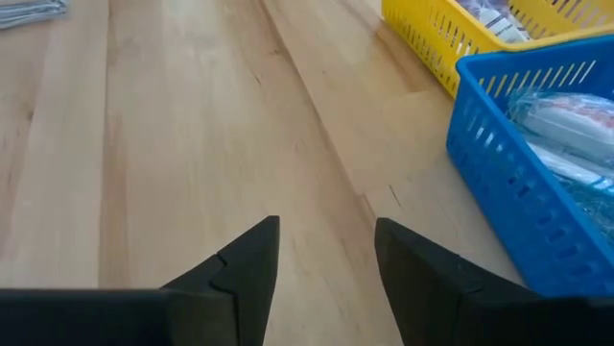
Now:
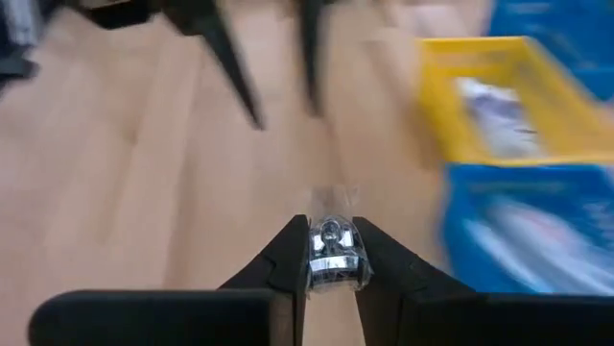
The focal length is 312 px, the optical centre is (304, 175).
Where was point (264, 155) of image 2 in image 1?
[211, 105]
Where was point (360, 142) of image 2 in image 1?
[329, 73]
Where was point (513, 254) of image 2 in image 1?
[556, 157]
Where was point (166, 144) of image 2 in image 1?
[75, 114]
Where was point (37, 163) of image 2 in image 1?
out of view
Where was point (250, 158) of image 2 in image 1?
[194, 112]
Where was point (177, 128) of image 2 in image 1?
[89, 92]
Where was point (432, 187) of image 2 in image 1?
[426, 110]
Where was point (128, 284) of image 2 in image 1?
hidden
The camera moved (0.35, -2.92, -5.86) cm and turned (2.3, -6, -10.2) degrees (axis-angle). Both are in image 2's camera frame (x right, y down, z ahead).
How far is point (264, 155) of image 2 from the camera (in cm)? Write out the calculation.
In image 1: (211, 105)
Lens distortion: small
Corrected for the turn = (211, 105) rotated by (-2.3, 6, 10.2) degrees = (258, 107)
Parallax in y = 107 - 155 = -48 px
Pixels from centre = 107 - 175 = -68 px
Depth = (focal length * move down - pixels from centre * move ahead) / parallax = (312 * (-2.92) - (-68) * (-5.86)) / (-48) = (-911.04 - 398.48) / (-48) = -1309.52 / (-48) = 27.3 cm
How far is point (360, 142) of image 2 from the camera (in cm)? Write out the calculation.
In image 1: (329, 73)
Lens distortion: small
Corrected for the turn = (329, 73) rotated by (-2.3, 6, 10.2) degrees = (378, 94)
Parallax in y = 94 - 142 = -48 px
Pixels from centre = 94 - 175 = -81 px
Depth = (focal length * move down - pixels from centre * move ahead) / parallax = (312 * (-2.92) - (-81) * (-5.86)) / (-48) = (-911.04 - 474.66) / (-48) = -1385.7 / (-48) = 28.9 cm
